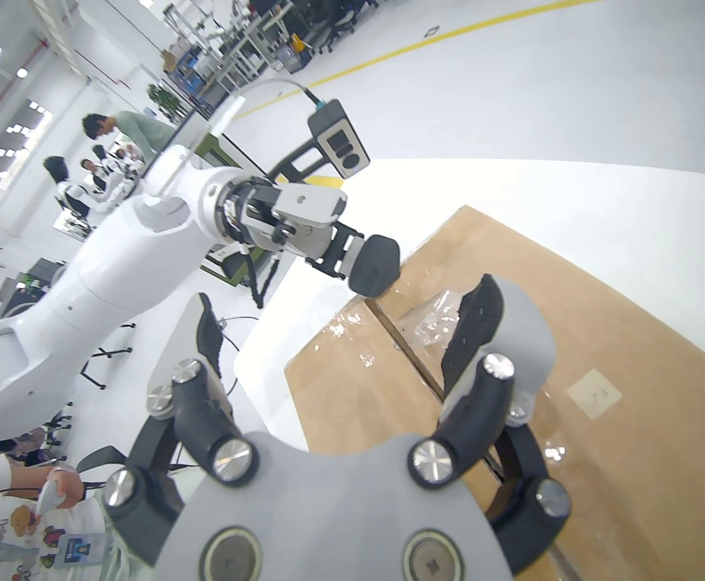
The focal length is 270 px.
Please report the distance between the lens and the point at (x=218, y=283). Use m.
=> 2.20 meters
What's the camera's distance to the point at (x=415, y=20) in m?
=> 2.33 meters
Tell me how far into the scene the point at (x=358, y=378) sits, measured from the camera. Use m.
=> 0.22 meters
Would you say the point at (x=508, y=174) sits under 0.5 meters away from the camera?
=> Yep
